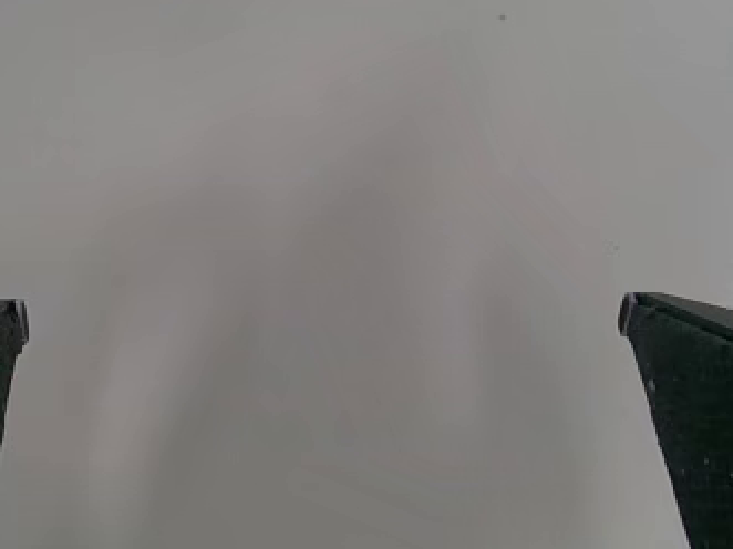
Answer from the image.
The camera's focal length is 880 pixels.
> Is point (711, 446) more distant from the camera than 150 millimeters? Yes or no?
no
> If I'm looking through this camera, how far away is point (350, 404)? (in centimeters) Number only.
18.1
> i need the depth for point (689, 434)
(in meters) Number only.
0.093
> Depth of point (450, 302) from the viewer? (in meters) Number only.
0.202
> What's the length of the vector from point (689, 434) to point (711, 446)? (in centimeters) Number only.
0.5
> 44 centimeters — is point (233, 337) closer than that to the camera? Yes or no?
yes
